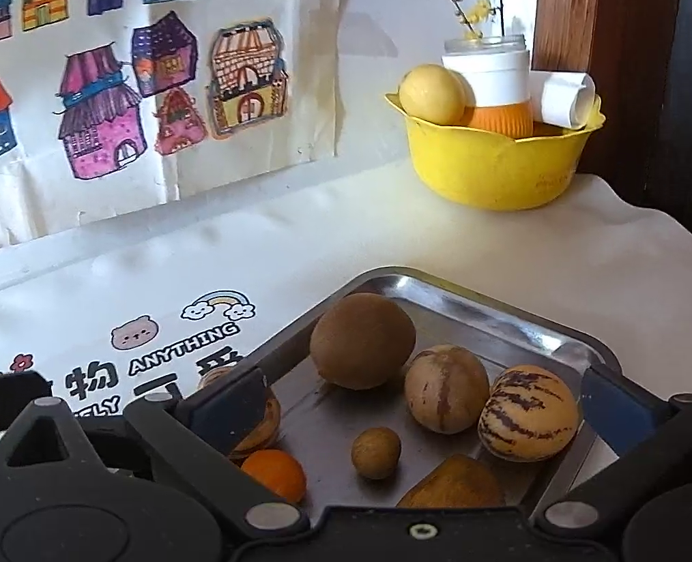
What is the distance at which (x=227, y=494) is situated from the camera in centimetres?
6.4

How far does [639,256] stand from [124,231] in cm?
48.5

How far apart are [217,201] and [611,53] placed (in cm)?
47.1

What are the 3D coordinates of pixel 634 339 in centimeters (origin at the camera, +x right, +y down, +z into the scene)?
(20.9, 4.6, 33.1)

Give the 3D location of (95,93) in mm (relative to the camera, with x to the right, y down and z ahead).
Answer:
(-222, -154, 381)

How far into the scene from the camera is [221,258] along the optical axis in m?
0.448

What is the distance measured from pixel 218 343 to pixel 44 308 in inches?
7.03

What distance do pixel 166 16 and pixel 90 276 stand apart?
0.237m

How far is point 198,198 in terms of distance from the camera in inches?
19.25

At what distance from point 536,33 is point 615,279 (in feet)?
1.023

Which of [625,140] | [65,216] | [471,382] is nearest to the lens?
[471,382]

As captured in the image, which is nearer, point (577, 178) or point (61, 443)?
point (61, 443)

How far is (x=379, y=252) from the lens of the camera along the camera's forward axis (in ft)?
1.455

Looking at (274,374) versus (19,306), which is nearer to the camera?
(274,374)

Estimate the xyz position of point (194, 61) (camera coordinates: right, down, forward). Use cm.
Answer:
(-14.1, -19.1, 41.3)

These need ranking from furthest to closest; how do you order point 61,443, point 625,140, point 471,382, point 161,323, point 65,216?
point 625,140 > point 65,216 > point 161,323 > point 471,382 > point 61,443

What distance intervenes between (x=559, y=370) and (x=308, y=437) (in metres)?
0.166

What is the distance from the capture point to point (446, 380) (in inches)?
10.65

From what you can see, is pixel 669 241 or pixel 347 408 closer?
pixel 347 408

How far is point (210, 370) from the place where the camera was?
33.9 centimetres

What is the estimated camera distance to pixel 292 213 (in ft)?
1.655

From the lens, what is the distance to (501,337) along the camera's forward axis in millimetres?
344

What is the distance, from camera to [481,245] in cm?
44.1
